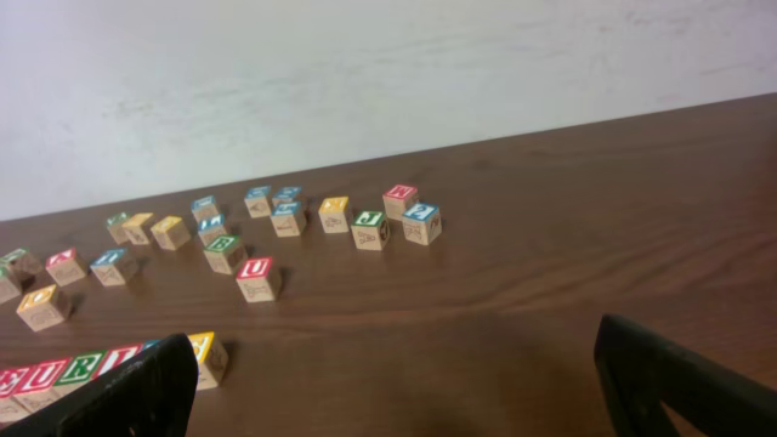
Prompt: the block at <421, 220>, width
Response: 3.9 cm

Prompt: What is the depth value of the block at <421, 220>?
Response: 39.2 cm

